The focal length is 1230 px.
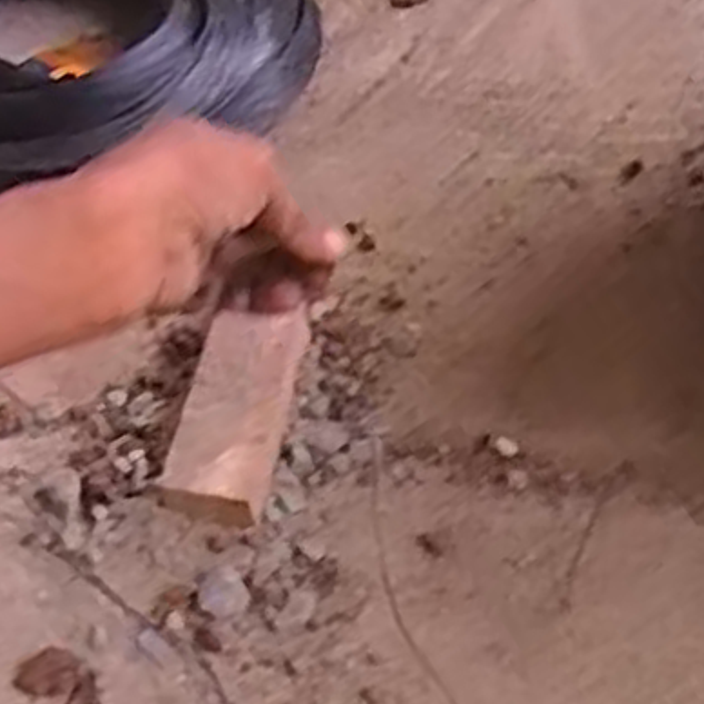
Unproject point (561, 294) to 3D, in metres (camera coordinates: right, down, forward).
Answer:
(0.131, -0.036, 0.778)

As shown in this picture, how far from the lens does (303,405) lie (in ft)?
2.358

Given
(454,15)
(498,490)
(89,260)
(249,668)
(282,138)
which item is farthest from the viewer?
(454,15)

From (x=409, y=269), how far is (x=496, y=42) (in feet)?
0.754

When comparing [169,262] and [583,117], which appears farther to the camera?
[583,117]

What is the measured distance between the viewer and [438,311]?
30.48 inches

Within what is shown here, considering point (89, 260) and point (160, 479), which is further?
point (160, 479)

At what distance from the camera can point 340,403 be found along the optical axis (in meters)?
0.725

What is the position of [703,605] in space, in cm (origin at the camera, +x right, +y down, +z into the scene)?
(18.1, 13.1, 65.0)

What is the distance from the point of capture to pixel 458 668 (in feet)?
2.081

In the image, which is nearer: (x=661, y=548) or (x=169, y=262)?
(x=169, y=262)

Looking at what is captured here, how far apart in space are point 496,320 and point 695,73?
10.61 inches

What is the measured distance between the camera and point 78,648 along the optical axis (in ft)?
2.105

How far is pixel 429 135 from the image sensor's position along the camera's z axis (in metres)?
0.863

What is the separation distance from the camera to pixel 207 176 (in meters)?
0.428

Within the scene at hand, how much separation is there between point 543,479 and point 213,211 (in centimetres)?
33.1

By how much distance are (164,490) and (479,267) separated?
256 millimetres

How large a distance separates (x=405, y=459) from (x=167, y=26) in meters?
0.345

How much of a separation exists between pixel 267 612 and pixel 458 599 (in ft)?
0.330

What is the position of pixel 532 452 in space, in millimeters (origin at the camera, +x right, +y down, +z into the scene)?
(103, 57, 709)

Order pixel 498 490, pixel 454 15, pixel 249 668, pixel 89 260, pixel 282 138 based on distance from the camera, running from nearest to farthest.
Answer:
pixel 89 260
pixel 249 668
pixel 498 490
pixel 282 138
pixel 454 15

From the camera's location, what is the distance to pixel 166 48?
0.819m

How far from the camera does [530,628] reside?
0.646 m
